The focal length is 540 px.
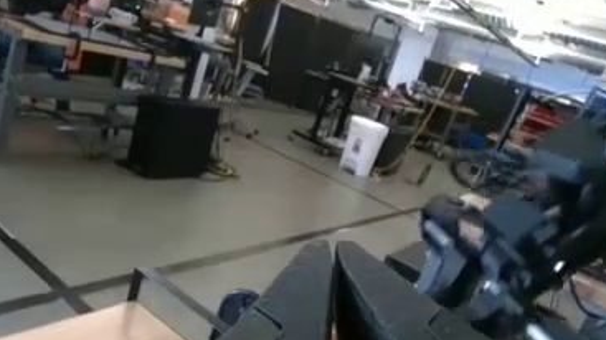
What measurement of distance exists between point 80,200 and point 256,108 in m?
3.039

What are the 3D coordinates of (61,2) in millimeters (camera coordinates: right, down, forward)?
(-1529, -1061, 3336)

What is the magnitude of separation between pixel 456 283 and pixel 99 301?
6.398ft

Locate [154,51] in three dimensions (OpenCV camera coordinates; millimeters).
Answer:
(-1008, -798, 3594)

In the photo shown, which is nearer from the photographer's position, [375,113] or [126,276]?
[126,276]

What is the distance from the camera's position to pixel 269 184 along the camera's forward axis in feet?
14.465

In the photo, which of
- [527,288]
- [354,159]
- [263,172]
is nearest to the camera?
[527,288]

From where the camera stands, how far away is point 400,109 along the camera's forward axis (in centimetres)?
535.8

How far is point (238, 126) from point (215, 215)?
2.359m

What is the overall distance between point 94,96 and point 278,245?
159.9cm

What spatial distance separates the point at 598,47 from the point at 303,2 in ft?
9.111

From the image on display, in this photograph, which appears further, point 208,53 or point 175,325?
point 208,53

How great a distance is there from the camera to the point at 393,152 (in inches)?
215.06

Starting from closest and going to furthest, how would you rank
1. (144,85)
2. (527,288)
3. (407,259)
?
(527,288), (407,259), (144,85)

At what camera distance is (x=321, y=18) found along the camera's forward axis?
5.511 m

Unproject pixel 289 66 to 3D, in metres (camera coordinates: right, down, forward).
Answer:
(-0.145, -1.090, 5.669)

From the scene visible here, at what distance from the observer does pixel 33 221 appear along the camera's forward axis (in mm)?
2558

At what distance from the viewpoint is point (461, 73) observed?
5260 mm

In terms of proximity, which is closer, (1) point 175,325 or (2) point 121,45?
(1) point 175,325

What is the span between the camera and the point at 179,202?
3.389 metres

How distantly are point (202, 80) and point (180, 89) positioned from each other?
8.63 inches

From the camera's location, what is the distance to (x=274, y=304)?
0.075 meters

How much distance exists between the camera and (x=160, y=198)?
3360mm
